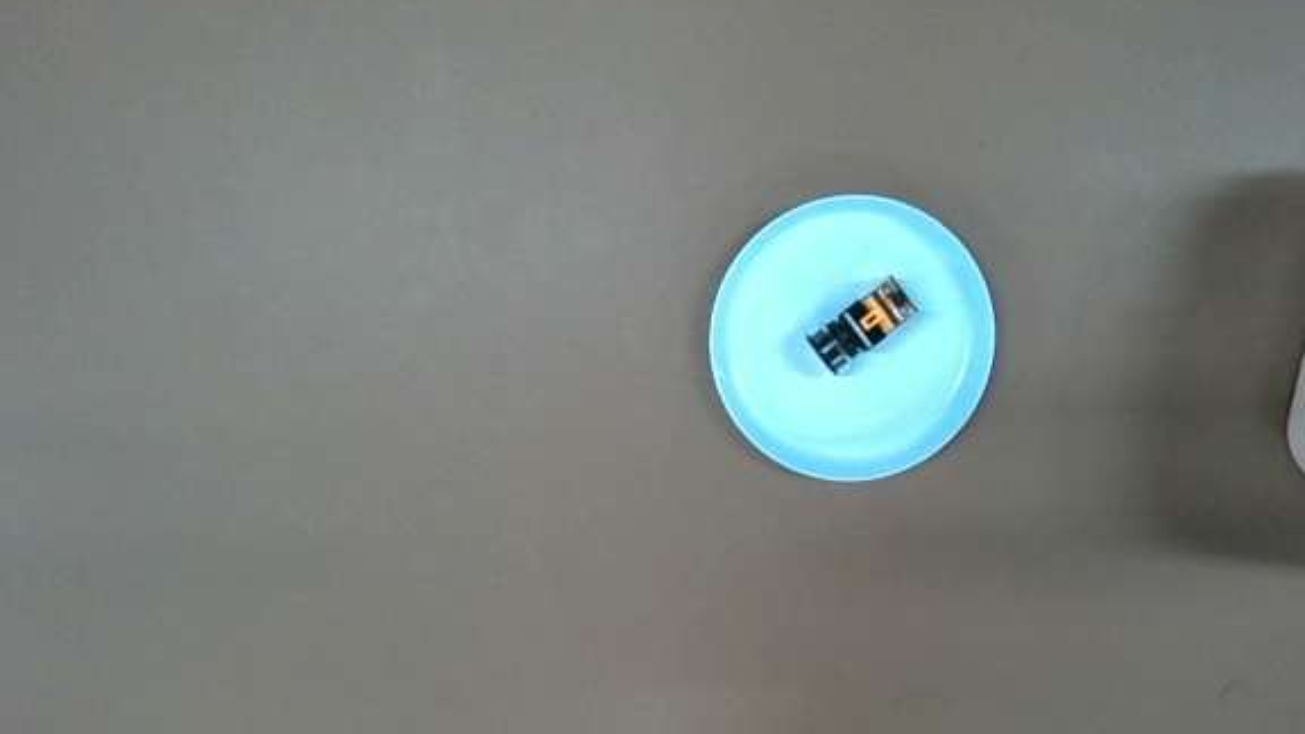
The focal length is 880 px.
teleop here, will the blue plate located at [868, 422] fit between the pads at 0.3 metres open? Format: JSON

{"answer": true}

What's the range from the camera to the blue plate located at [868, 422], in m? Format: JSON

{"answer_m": 0.597}

